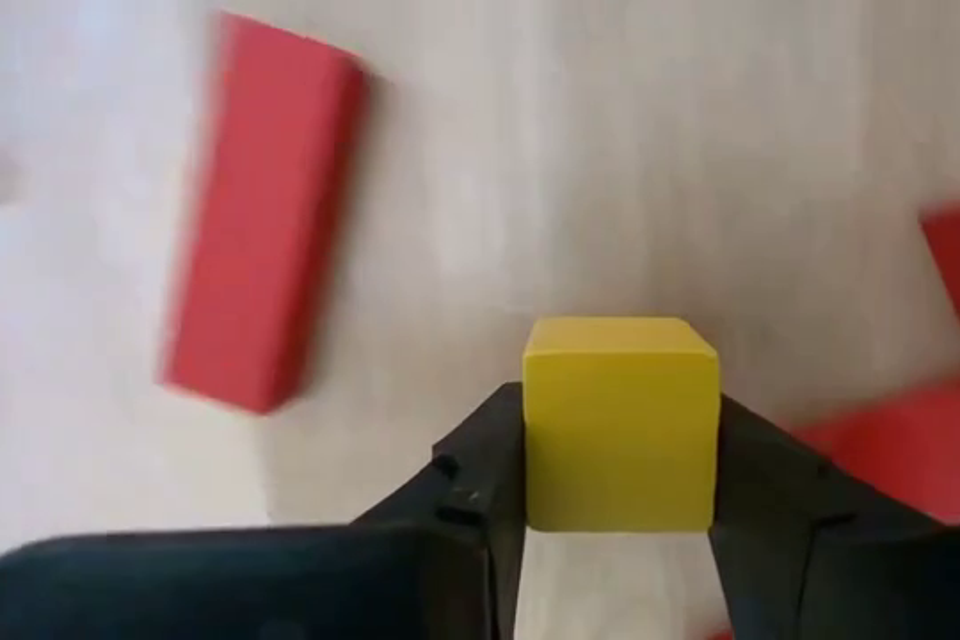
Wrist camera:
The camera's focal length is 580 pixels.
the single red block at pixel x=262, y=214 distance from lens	4.4 in
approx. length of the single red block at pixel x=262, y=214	2.9 in
